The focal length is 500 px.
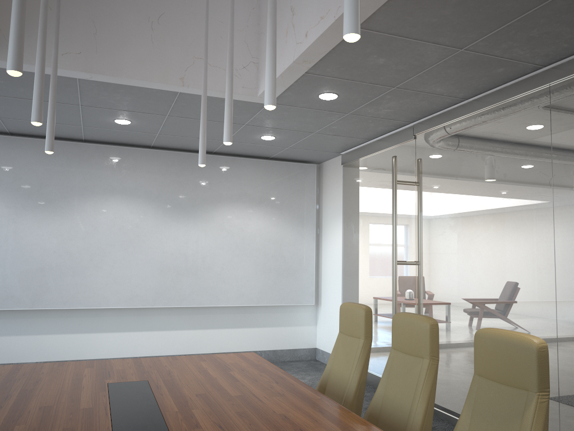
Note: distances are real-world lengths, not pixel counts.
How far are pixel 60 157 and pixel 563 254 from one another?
261 inches

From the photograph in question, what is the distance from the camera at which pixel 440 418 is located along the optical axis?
5.59 metres

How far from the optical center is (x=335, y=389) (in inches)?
154

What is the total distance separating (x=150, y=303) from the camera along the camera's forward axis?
767cm

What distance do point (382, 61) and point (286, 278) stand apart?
486 centimetres

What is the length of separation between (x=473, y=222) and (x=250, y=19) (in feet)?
10.6

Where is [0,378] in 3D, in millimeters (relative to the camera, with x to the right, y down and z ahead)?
(-1975, 1122, 3424)

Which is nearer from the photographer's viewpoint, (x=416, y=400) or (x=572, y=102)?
(x=416, y=400)

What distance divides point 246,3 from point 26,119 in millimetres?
3305

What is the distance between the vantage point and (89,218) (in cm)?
745

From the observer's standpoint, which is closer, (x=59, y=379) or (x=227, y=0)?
(x=59, y=379)

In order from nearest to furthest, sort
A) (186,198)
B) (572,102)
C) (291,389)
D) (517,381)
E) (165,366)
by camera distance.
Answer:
(517,381) → (291,389) → (165,366) → (572,102) → (186,198)

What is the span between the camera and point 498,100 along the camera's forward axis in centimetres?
498

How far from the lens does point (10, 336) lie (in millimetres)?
7143

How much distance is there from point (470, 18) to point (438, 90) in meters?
1.53

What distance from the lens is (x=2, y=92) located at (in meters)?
5.41

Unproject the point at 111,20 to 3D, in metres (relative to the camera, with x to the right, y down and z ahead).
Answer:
(-1.72, -1.91, 4.87)

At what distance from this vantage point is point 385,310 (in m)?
6.76

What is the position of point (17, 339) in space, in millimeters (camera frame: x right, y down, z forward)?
(-3886, 1791, 7172)

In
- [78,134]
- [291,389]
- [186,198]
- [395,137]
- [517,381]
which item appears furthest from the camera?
[186,198]

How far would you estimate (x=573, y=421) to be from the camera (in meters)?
4.07

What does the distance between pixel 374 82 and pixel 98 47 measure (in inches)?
107
